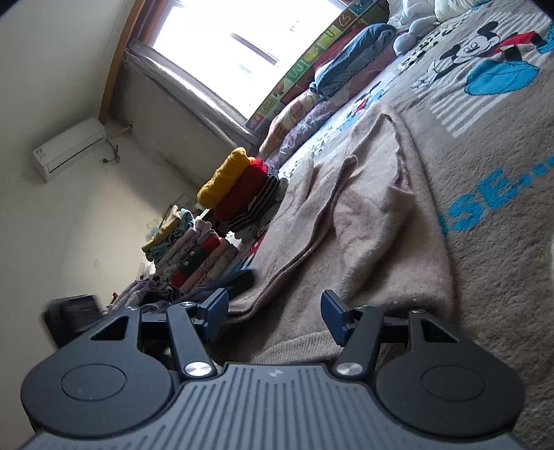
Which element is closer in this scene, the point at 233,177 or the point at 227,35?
the point at 233,177

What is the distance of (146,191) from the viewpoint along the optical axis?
7.139 ft

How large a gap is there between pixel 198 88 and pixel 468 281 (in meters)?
2.195

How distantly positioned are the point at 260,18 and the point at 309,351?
6.806 feet

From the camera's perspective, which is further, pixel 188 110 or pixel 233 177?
pixel 188 110

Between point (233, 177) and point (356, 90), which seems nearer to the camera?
point (233, 177)

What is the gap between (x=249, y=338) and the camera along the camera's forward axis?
0.253 m

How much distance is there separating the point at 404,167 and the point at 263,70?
74.81 inches

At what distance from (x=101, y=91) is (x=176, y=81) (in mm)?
1002

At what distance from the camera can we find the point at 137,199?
2087mm

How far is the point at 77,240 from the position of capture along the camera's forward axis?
1.622 meters

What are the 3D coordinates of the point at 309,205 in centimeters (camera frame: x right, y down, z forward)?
(4.1, -3.4, 30.3)

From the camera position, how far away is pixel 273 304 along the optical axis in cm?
25.6

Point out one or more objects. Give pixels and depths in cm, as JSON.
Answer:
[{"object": "cloth", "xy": [364, 215], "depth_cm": 18.9}, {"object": "air conditioner", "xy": [69, 149], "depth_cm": 170.6}]

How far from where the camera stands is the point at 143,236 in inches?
77.81

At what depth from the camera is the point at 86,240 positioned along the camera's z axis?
1674 mm

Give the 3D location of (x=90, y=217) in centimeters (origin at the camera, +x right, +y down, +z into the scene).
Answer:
(-154.4, -14.1, 175.7)

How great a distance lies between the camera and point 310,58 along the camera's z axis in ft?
4.612
